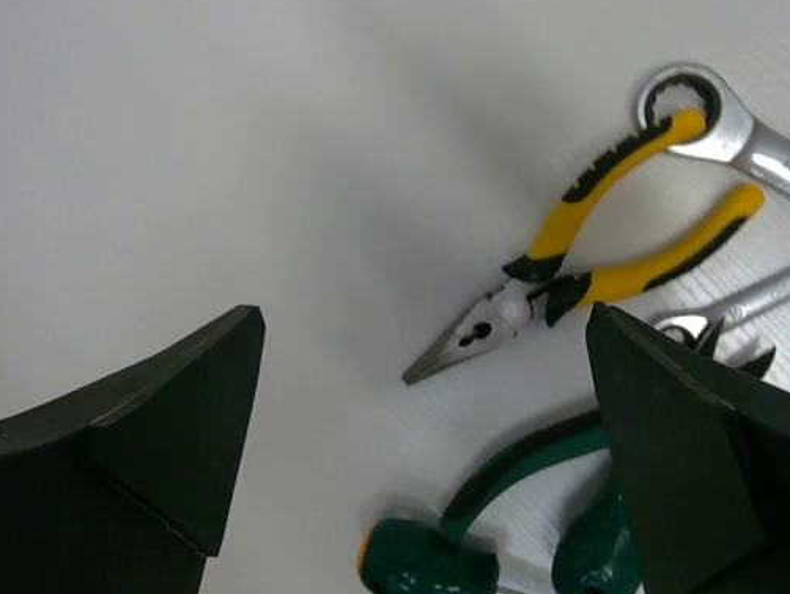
**Question:** After flipping this image so top swaps with bottom, is the green curved handle located at 518,473 on the left or right?
**Answer:** right

**Question:** If you slide a card upward over the picture from the bottom, which of the green curved handle located at 518,473 or the silver wrench located at 770,158 disappears later?
**Answer:** the silver wrench

**Question:** If the silver wrench located at 770,158 were turned to face toward the green curved handle located at 518,473, which way would it face in the image, right or left?
**Answer:** left

**Question:** Suppose you trimmed away the right half of the picture. Would most of the silver wrench located at 770,158 remain?
**Answer:** no

